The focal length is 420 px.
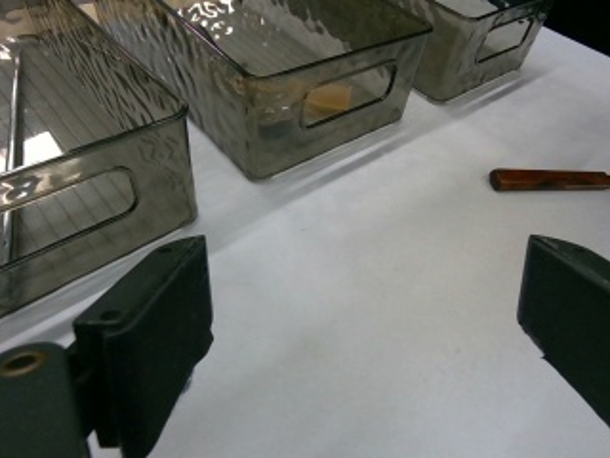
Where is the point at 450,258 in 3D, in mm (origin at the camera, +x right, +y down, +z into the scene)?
(90, 18, 249)

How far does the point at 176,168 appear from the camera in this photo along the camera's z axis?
0.699ft

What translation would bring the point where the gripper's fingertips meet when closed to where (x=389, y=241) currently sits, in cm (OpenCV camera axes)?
(3.5, 0.0, 14.1)

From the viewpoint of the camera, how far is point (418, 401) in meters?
0.191

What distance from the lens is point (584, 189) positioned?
30.3cm

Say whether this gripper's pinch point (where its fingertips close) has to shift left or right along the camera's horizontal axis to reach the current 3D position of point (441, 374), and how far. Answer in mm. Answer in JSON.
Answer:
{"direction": "right", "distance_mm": 50}

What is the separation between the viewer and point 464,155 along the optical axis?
31.7cm

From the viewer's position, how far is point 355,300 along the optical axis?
225 millimetres

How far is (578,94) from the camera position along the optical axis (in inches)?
15.87

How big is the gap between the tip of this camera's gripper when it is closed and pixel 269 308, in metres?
0.116

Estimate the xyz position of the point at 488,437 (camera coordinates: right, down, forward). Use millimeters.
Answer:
(84, 96, 182)

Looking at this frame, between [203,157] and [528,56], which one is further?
[528,56]

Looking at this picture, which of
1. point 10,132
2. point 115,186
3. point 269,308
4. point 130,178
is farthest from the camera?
point 10,132

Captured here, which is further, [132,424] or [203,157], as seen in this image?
[203,157]

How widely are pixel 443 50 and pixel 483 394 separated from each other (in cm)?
26.6

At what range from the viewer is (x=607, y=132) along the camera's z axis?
362mm

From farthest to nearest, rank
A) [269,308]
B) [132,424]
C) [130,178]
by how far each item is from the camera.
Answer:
[269,308]
[130,178]
[132,424]

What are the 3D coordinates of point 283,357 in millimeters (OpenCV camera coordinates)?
(-10, 62, 201)

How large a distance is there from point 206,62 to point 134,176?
0.093 metres

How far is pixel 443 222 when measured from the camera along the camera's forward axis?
0.268 meters

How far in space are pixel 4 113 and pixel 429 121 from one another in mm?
315

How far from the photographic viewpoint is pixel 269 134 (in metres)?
0.251

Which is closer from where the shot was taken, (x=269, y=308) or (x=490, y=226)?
(x=269, y=308)

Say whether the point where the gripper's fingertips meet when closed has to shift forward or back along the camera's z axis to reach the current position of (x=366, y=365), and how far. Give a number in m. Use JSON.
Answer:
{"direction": "forward", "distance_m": 0.089}

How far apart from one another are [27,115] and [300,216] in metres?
0.204

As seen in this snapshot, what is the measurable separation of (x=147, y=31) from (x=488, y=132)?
27.8 centimetres

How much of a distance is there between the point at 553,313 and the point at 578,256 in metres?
0.013
